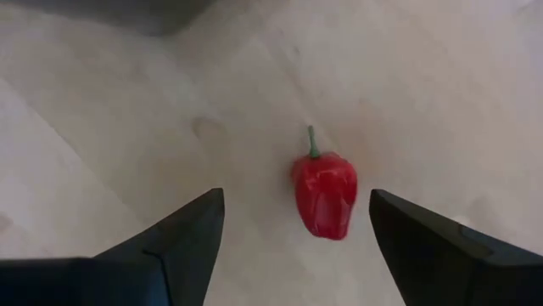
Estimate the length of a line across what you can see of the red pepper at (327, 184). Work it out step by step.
Actual size ≈ 2.9 cm
Edges: (291, 175), (356, 191)
Size in pixels = √((356 − 291)² + (191 − 175)²) = 67 px
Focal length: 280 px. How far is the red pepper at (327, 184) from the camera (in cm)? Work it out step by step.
Distance from the camera = focal length × actual size / size in pixels = 280 × 2.9 / 67 = 12.1 cm
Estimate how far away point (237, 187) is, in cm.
13.3
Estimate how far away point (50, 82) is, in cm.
11.6
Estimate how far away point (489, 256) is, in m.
0.060
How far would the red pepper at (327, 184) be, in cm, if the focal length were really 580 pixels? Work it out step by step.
Distance from the camera = focal length × actual size / size in pixels = 580 × 2.9 / 67 = 25.1 cm
